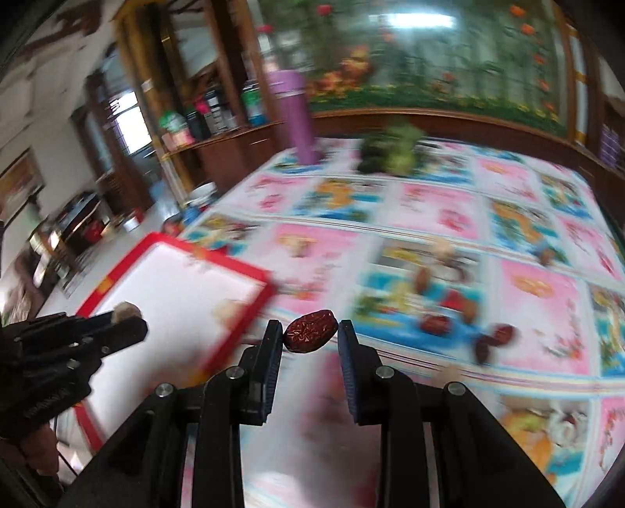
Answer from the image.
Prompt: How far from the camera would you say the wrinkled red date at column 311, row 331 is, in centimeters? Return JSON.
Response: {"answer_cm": 11.7}

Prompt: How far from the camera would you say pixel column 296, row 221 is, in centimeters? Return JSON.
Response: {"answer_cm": 33.2}

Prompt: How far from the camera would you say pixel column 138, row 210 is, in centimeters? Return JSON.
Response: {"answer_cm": 276.5}

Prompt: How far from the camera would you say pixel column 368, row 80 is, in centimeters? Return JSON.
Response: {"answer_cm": 97.6}

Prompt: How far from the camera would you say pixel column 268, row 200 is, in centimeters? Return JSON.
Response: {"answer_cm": 40.5}

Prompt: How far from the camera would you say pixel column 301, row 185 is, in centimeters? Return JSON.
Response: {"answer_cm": 42.2}

